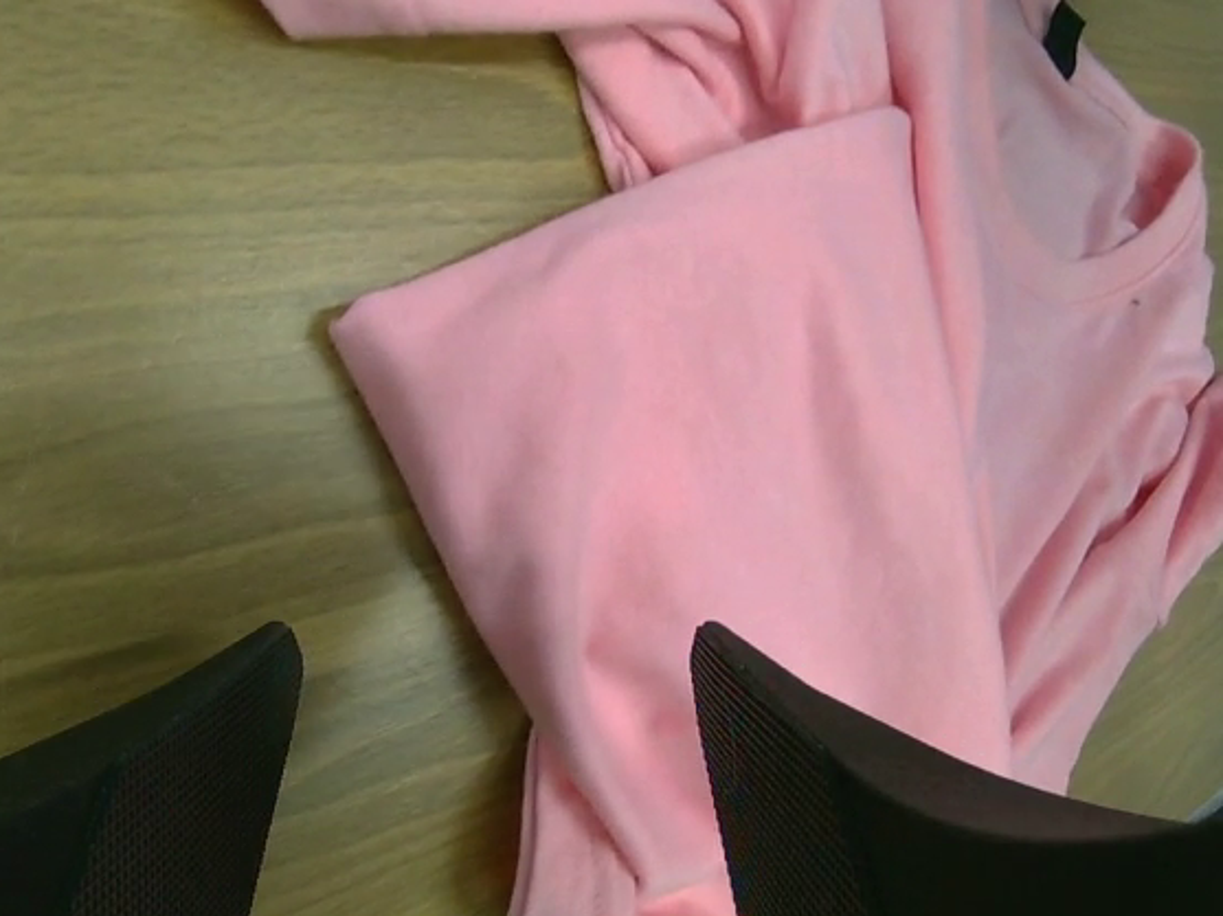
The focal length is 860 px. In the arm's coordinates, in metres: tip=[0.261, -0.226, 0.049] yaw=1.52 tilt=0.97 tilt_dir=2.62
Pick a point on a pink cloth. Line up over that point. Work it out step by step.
Pink cloth: at (855, 394)
Going straight down, the gripper lands at: (393, 605)
Gap right in the picture ~ 0.109 m
Gap up in the picture ~ 0.048 m
Picture right, in the arm's axes = (cos(yaw), sin(yaw)) = (cos(1.52), sin(1.52)) = (0.051, 0.999)
Picture up, in the arm's axes = (-sin(yaw), cos(yaw)) = (-0.999, 0.051)
Move = gap right * picture right + gap up * picture up = 0.109 * (0.051, 0.999) + 0.048 * (-0.999, 0.051) = (-0.042, 0.111) m
Goal = tip + move = (0.261, -0.226) + (-0.042, 0.111) = (0.219, -0.115) m
Length of the move = sqrt((-0.042)**2 + 0.111**2) = 0.119 m
Already lined up (within 0.02 m)? 0.119 >= 0.02, so no
